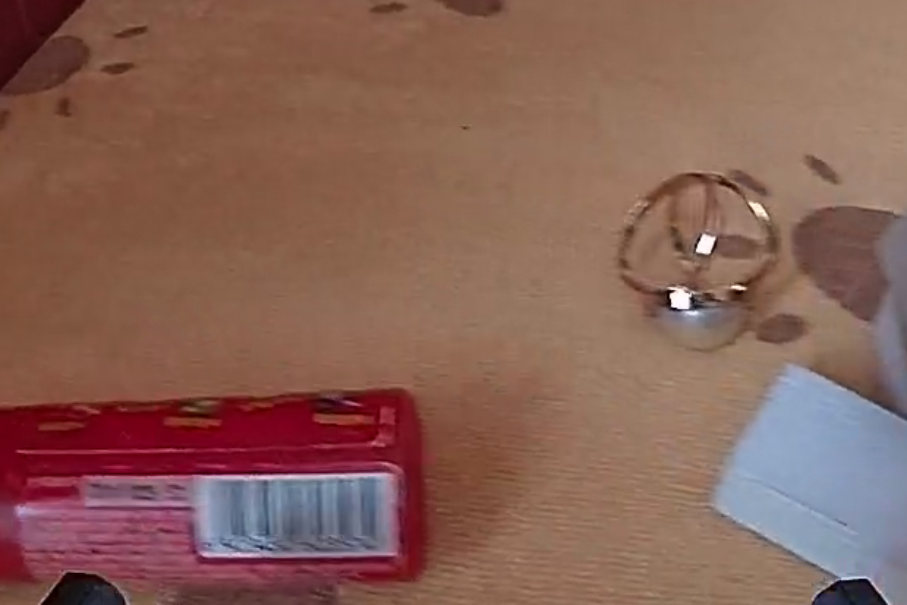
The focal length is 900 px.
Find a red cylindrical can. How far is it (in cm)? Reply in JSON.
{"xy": [309, 487], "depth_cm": 14.0}
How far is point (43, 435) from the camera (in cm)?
14.5
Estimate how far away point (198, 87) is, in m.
0.272
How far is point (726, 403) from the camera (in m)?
0.179
